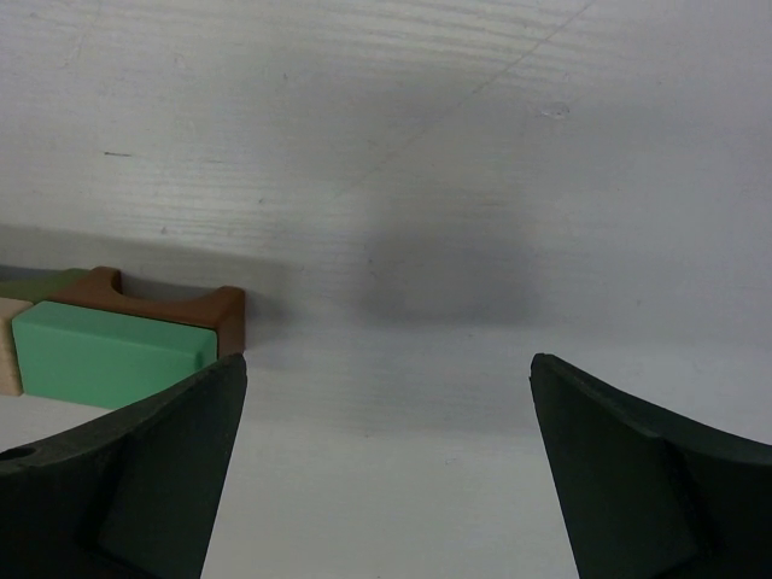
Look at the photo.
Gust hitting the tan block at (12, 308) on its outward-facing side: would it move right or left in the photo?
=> right
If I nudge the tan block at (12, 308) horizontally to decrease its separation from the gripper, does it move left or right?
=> right
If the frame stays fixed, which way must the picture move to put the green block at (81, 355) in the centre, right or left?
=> right
